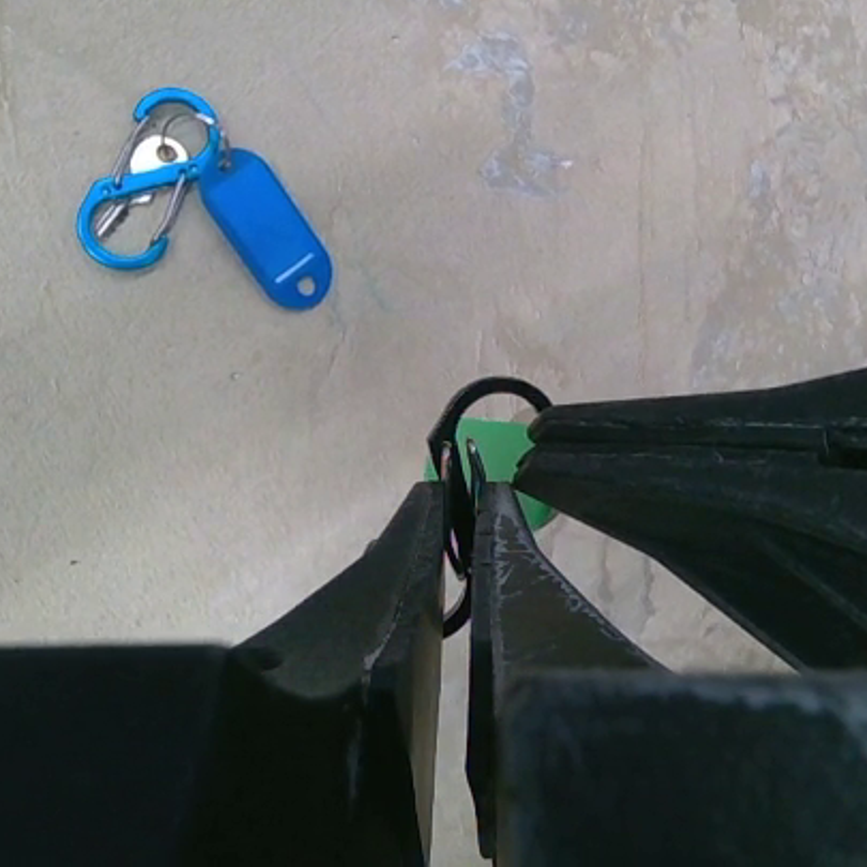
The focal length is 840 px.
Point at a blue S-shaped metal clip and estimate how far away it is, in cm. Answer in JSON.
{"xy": [108, 202], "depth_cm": 21.6}
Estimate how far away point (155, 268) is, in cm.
22.2
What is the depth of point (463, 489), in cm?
13.9
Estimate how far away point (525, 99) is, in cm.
28.5
